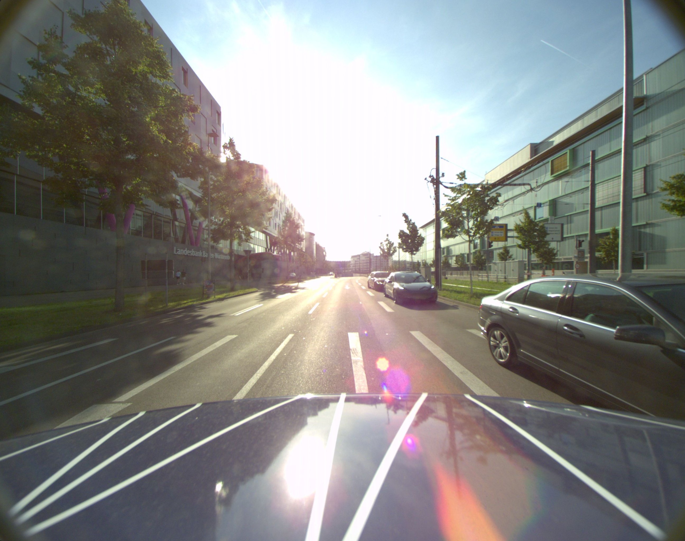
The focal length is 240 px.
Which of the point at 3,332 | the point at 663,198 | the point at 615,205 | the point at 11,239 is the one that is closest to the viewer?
the point at 3,332

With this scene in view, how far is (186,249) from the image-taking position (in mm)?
29873

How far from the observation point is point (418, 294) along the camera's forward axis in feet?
33.1

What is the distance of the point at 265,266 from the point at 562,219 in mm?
60586

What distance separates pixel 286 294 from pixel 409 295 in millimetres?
10276

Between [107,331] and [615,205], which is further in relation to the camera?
[615,205]

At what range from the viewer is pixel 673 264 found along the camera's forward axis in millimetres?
27779

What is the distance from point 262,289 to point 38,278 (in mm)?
14336

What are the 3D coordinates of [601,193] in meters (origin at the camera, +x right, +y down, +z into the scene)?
(37.82, -11.66, 35.29)

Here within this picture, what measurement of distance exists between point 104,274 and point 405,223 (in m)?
25.8

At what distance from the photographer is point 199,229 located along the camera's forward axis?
109 feet

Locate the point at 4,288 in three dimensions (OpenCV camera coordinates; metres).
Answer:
(-19.74, 0.87, 13.98)

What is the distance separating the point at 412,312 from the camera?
31.0ft

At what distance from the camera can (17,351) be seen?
5.41 meters

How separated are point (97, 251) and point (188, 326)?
738 inches

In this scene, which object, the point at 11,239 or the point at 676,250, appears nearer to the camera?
the point at 11,239

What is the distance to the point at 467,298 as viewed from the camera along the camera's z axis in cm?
1189

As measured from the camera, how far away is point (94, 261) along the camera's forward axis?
19.1 metres

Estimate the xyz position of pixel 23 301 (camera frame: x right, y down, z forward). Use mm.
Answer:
(-17743, 1532, 13323)

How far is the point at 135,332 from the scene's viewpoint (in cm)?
735

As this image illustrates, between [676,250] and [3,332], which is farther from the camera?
[676,250]

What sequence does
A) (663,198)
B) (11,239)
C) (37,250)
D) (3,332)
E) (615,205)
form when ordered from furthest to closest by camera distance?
(615,205)
(37,250)
(11,239)
(663,198)
(3,332)

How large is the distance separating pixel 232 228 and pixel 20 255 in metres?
12.0
